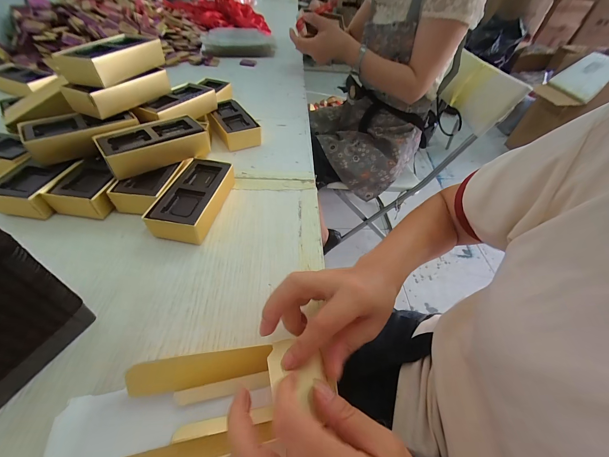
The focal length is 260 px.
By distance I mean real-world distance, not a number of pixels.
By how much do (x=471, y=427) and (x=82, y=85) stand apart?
0.56 m

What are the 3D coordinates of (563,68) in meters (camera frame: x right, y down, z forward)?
(1.629, -1.003, 1.613)

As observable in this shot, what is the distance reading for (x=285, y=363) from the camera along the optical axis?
0.18m

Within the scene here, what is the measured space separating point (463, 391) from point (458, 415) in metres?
0.02

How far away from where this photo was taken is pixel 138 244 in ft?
0.92

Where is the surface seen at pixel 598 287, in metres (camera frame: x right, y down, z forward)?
(0.189, 0.038, 0.165)

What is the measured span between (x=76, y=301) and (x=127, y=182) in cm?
14.8

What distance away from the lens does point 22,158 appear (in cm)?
30.5

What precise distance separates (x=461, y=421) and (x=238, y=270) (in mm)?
267

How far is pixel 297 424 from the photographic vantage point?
135mm

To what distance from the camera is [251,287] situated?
0.26 m

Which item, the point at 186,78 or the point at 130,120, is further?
the point at 186,78

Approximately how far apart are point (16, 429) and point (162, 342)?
9.6cm

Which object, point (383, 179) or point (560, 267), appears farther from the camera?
point (383, 179)

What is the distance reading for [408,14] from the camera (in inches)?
23.68

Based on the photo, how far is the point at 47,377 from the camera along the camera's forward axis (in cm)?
19.5

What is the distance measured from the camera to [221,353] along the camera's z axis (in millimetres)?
188

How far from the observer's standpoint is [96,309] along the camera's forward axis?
23.2 cm

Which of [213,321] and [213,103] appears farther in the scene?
[213,103]

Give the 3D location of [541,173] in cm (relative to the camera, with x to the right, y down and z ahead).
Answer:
(19.5, -4.5, 21.1)

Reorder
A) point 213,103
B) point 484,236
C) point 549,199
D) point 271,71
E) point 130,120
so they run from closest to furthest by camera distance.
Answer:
point 549,199 < point 484,236 < point 130,120 < point 213,103 < point 271,71

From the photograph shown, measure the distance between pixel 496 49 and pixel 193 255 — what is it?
2686 mm

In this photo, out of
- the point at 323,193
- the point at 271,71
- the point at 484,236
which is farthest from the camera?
the point at 323,193
